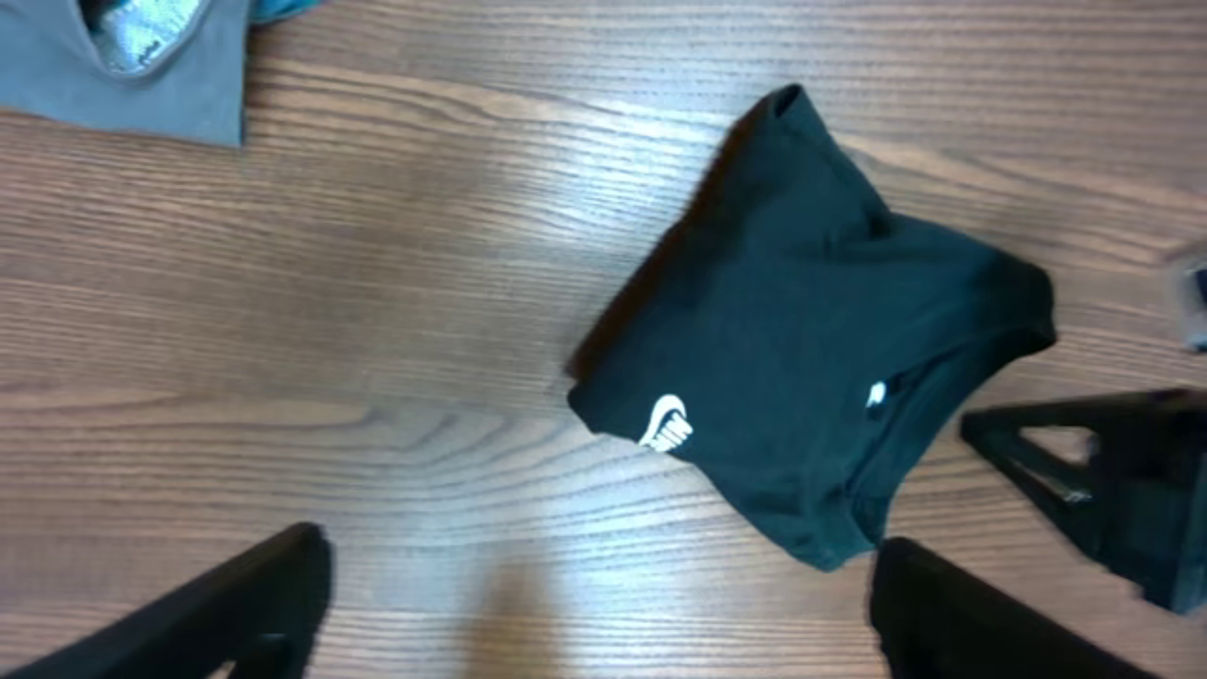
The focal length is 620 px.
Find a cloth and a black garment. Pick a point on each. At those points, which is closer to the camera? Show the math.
Cloth: pixel (132, 65), depth ≈ 20.5 cm
Black garment: pixel (832, 317), depth ≈ 31.9 cm
Comparison: 20.5 < 31.9
Closer to the camera: cloth
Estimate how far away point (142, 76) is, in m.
0.22
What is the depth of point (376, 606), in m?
0.34
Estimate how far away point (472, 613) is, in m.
0.35
